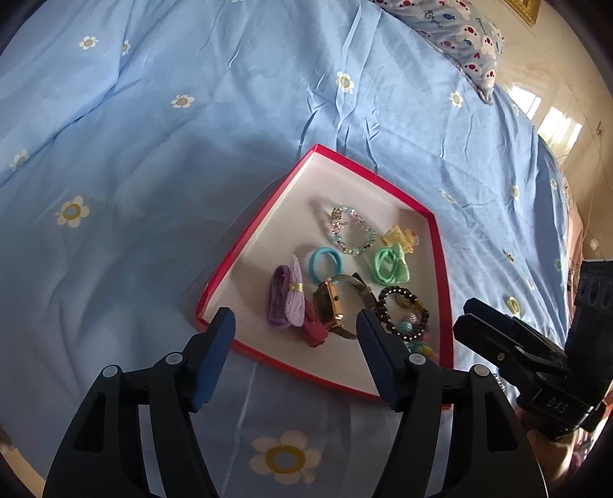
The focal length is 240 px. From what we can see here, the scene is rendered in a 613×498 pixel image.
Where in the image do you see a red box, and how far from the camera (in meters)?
(245, 233), 0.168 meters

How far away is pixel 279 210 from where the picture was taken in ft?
0.78

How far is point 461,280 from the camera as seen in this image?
278mm

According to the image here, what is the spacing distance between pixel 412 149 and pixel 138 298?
1.807 feet

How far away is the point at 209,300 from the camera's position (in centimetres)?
14.1

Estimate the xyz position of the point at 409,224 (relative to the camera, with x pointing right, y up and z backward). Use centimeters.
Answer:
(16.5, 4.0, -31.3)

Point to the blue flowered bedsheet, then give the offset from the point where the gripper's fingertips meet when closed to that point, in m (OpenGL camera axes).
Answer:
[153,134], offset (-0.224, 0.219, -0.158)

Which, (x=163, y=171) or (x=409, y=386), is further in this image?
(x=163, y=171)

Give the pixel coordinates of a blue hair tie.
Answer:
(325,259)

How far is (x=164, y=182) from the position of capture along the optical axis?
0.778 feet

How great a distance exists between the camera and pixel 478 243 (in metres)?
0.34

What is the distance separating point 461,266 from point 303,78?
445mm

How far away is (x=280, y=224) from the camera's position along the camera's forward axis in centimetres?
22.5

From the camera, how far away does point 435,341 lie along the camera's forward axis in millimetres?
190

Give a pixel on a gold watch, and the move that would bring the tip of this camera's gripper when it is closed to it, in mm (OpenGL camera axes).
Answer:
[329, 308], offset (25, -7, -38)

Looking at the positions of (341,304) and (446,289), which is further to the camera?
(446,289)

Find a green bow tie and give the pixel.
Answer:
[389, 264]

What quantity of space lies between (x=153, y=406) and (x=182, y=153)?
30.9 cm

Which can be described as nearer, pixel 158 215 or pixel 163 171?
pixel 158 215

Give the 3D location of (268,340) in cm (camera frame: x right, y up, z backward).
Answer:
(-1.8, -6.0, -15.2)

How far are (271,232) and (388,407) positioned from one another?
0.599 ft

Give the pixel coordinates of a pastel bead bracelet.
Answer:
[353,229]

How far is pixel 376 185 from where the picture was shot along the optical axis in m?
0.32
